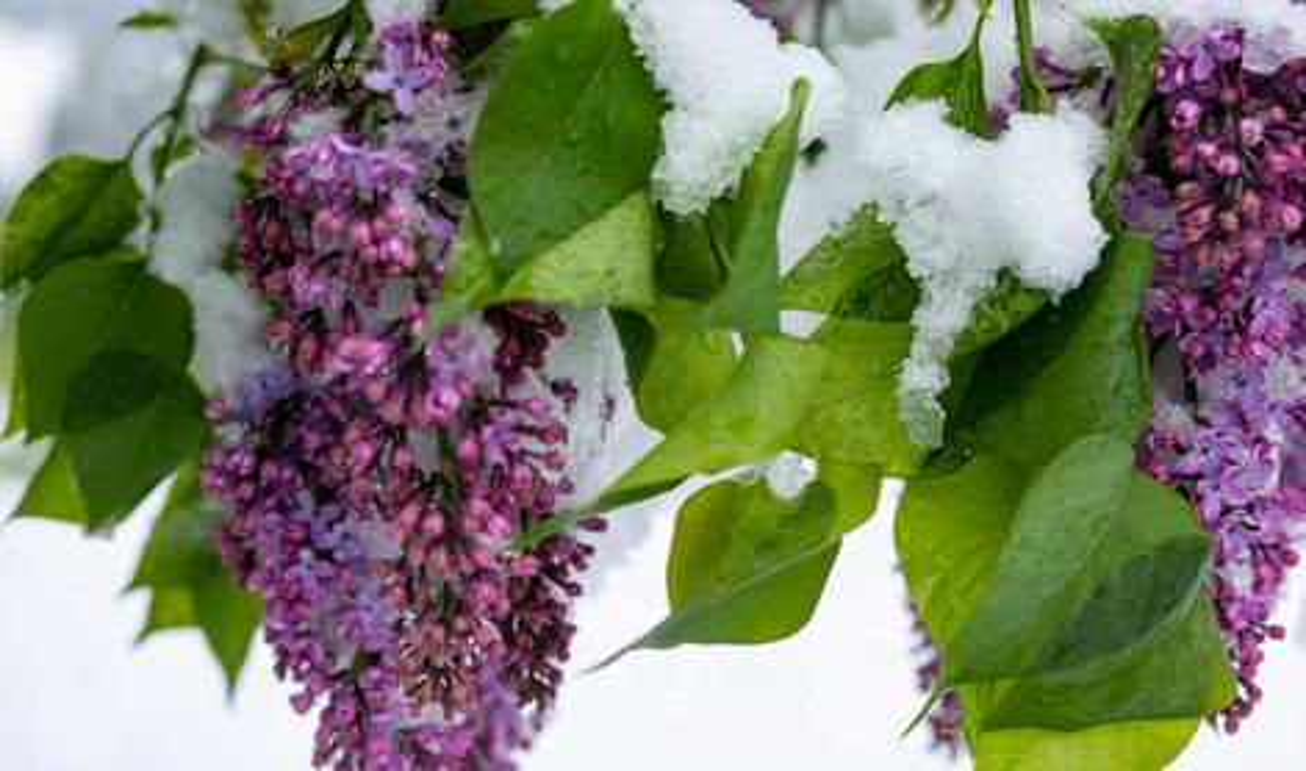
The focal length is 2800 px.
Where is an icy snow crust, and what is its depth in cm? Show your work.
Position in the image: (980, 223)
Edges: (910, 434), (1024, 115)
Size in pixels = √((1024 - 910)² + (434 - 115)²) = 339 px
True size ≈ 6.1 cm
Distance = focal length × true size / size in pixels = 2800 × 6.1 / 339 = 50.4 cm
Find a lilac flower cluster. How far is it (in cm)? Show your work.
Position in the image: (927, 686)
Edges: (910, 600), (955, 755)
Size in pixels = √((955 - 910)² + (755 - 600)²) = 161 px
True size ≈ 3.6 cm
Distance = focal length × true size / size in pixels = 2800 × 3.6 / 161 = 62.6 cm
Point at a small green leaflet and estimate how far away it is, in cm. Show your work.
Position in the image: (719, 428)
Edges: (519, 544), (827, 356)
Size in pixels = √((827 - 519)² + (544 - 356)²) = 361 px
True size ≈ 6.1 cm
Distance = focal length × true size / size in pixels = 2800 × 6.1 / 361 = 47.3 cm
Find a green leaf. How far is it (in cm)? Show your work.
Position in the image: (1049, 700)
Edges: (902, 503), (1171, 758)
Size in pixels = √((1171 - 902)² + (758 - 503)²) = 371 px
True size ≈ 6.8 cm
Distance = focal length × true size / size in pixels = 2800 × 6.8 / 371 = 51.3 cm
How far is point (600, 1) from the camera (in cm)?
49.4
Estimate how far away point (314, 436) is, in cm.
57.4
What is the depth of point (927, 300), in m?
0.504
